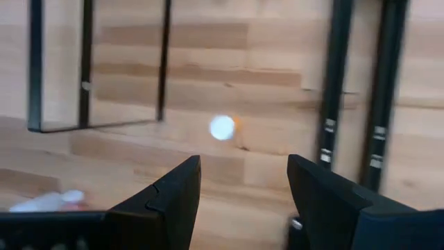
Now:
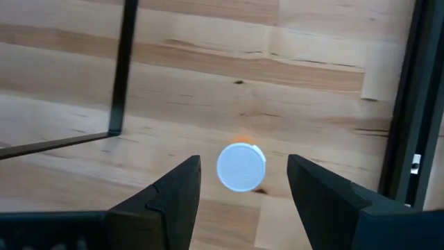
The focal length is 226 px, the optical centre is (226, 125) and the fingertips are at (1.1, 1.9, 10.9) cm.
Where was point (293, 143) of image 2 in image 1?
[261, 118]
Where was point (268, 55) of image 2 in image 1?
[242, 68]
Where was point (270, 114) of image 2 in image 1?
[247, 102]
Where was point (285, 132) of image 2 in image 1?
[257, 112]
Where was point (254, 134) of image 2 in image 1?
[239, 114]
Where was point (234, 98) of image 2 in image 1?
[225, 94]
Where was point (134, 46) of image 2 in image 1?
[168, 69]
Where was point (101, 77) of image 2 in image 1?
[150, 88]
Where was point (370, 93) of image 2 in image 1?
[306, 85]
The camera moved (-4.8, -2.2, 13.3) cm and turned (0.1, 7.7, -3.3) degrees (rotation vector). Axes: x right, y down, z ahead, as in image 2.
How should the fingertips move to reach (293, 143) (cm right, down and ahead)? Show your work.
In image 1: (261, 118)
Lens distortion: small
With the camera's turn undone = (261, 118) rotated by (-0.1, -7.7, 3.3) degrees = (231, 120)
Disparity in x = 231 − 293 = -62 px
Pixels from centre = 231 − 226 = 5 px
Depth = (focal length × move right − pixels from centre × move ahead) / disparity = (226 × (-4.8) − 5 × 13.3) / (-62) = (-1084.8 − 66.5) / (-62) = -1151.3 / (-62) = 18.6 cm
Right of the camera = (x − centre x) × depth / focal length = (293 − 226) × 18.6 / 226 = 5.5 cm
Down from the camera = (y − centre y) × depth / focal length = (143 − 125) × 18.6 / 226 = 1.5 cm
Offset = (right, down, depth) − fingertips = (5.5, 1.5, 18.6) − (1.1, 1.9, 10.9) = (4.4, -0.4, 7.7) cm
Would closing now pinch that exact spot? no
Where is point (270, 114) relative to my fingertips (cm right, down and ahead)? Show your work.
In image 1: (247, 102)
Lens distortion: small
With the camera's turn undone = (247, 102) rotated by (-0.1, -7.7, 3.3) degrees = (218, 103)
Disparity in x = 218 − 270 = -52 px
Pixels from centre = 218 − 226 = -8 px
Depth = (focal length × move right − pixels from centre × move ahead) / disparity = (226 × (-4.8) − (-8) × 13.3) / (-52) = (-1084.8 − (-106.4)) / (-52) = -978.4 / (-52) = 18.8 cm
Right of the camera = (x − centre x) × depth / focal length = (270 − 226) × 18.8 / 226 = 3.7 cm
Down from the camera = (y − centre y) × depth / focal length = (114 − 125) × 18.8 / 226 = -0.9 cm
Offset = (right, down, depth) − fingertips = (3.7, -0.9, 18.8) − (1.1, 1.9, 10.9) = (2.6, -2.8, 7.9) cm
Would closing now pinch that exact spot? no
